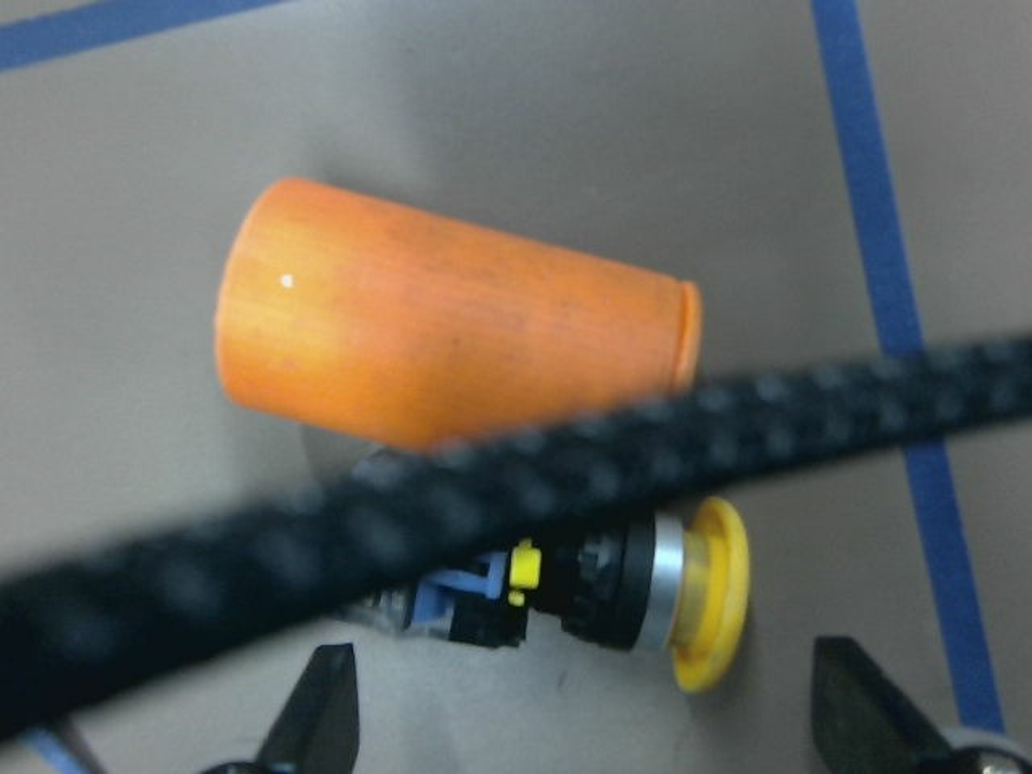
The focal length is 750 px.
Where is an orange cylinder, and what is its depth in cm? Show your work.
Position in the image: (389, 323)
Endpoints: (224, 280), (653, 393)
Size in pixels = √((653 - 224)² + (393 - 280)²) = 444 px
Actual size ≈ 7.4 cm
Distance = focal length · actual size / size in pixels = 750 · 7.4 / 444 = 12.5 cm
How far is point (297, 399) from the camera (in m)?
0.132
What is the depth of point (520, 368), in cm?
12.6
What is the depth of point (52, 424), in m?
0.172
